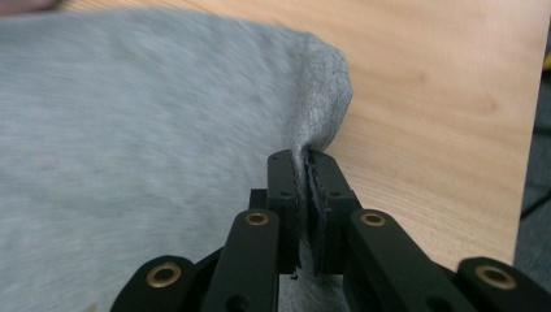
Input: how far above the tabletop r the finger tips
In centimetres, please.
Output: I'd estimate 3.2 cm.
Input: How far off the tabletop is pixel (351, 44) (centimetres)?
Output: Its height is 0.0 cm.
